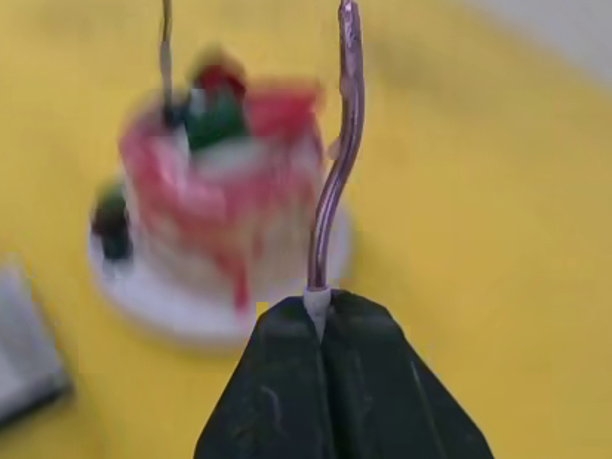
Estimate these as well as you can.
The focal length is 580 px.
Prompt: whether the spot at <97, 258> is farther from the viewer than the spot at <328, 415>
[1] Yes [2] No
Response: [1]

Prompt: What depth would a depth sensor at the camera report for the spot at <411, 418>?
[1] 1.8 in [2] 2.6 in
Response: [2]

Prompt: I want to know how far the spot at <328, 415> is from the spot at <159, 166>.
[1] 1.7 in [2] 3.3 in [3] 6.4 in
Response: [3]

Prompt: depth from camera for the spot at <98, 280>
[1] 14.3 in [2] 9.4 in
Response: [2]

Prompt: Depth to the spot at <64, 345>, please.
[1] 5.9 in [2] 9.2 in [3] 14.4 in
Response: [2]

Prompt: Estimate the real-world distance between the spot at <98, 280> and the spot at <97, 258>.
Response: 0.5 in

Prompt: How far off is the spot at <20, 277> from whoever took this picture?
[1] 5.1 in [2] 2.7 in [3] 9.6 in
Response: [3]

